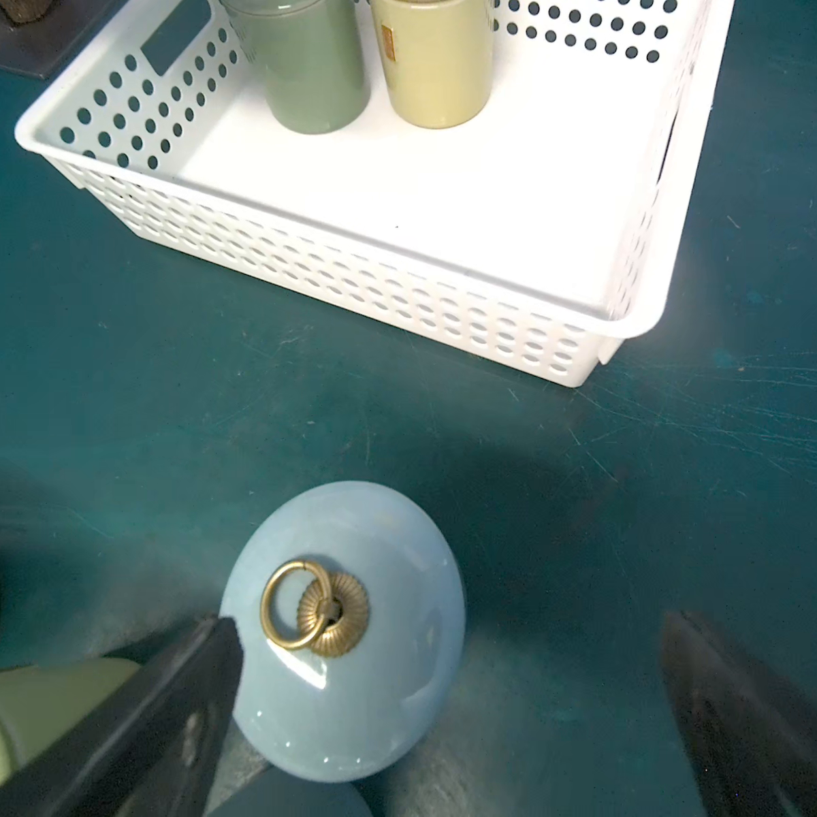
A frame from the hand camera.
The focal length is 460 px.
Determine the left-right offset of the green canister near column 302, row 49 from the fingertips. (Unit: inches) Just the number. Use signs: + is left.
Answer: +3.5
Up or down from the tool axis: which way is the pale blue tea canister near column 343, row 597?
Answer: down
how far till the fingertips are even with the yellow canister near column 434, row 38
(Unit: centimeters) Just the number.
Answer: 27.8
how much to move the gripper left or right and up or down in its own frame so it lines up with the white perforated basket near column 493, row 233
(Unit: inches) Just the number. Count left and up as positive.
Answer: [-1.3, +1.5]
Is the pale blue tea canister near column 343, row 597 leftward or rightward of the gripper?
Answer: left
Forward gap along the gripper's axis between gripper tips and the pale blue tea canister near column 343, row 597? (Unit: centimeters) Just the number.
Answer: 3.8
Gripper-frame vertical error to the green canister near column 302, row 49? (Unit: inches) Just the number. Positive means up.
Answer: +5.5
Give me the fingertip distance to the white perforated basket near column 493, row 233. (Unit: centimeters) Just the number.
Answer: 26.3
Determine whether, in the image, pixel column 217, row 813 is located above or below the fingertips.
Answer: below
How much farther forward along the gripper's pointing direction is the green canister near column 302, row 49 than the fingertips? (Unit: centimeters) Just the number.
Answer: 28.7
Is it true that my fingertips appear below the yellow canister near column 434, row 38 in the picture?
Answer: yes
